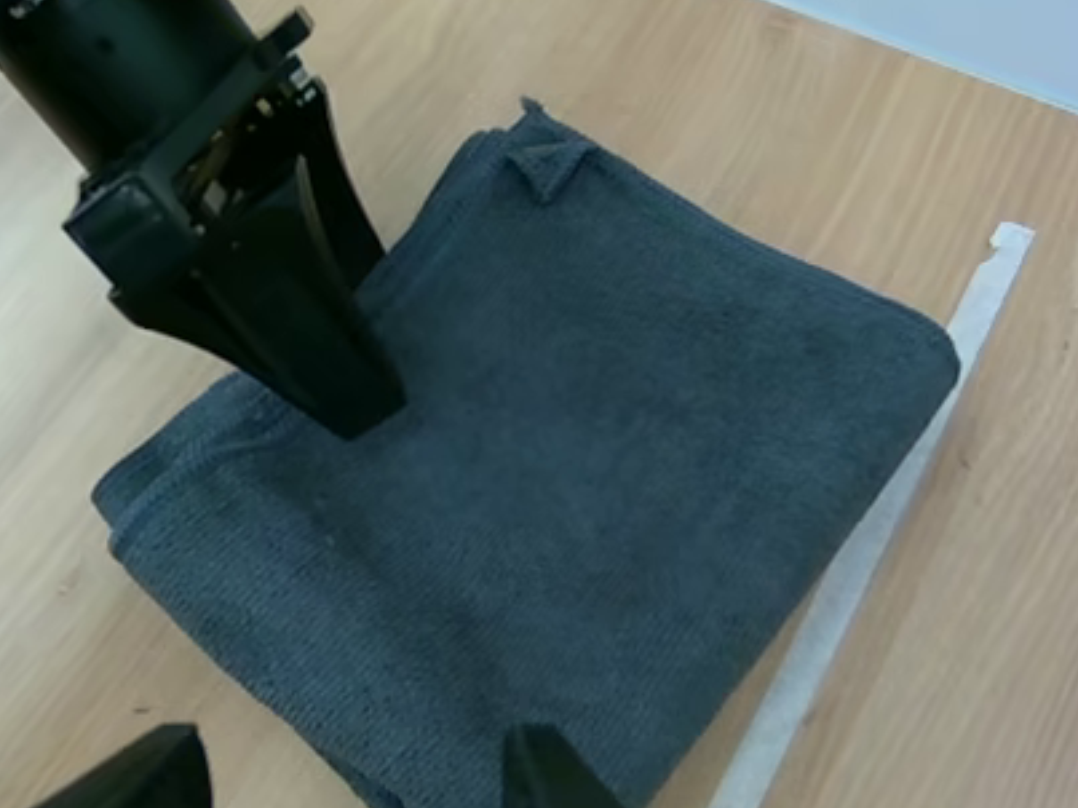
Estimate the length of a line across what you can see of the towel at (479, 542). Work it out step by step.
Real size ≈ 20.2 cm
Edge pixels: (292, 723), (780, 254)
Apparent size = sqrt((780 - 292)^2 + (723 - 254)^2) = 677 px
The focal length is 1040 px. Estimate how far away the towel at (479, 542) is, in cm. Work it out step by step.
Depth = focal length * real size / apparent size = 1040 * 20.2 / 677 = 31.0 cm
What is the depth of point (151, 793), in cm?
10.1
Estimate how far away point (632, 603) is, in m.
0.286
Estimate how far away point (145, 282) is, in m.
0.223
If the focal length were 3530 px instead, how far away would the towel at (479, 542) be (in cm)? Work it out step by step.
Depth = focal length * real size / apparent size = 3530 * 20.2 / 677 = 105.3 cm
